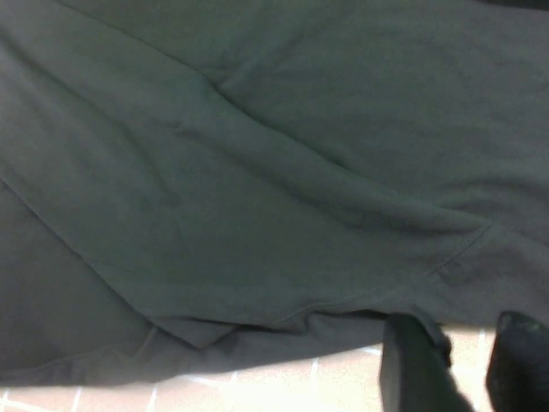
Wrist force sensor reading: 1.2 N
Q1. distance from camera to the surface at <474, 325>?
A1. 32.2 centimetres from the camera.

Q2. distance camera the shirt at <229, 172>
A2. Looks like 37.0 centimetres.

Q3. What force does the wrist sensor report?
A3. 1.2 N

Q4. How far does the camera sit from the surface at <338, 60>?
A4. Depth: 39.5 centimetres.

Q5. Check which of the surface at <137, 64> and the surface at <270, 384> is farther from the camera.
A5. The surface at <137, 64>, it's more distant.

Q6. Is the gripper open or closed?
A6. The gripper is open.

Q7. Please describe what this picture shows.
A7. A dark, wrinkled piece of fabric with visible seams lies on a light surface marked with a grid of pale lines, and two black gripper fingers are visible at the lower right.

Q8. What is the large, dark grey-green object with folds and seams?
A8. It is a piece of cloth, apparently a garment.

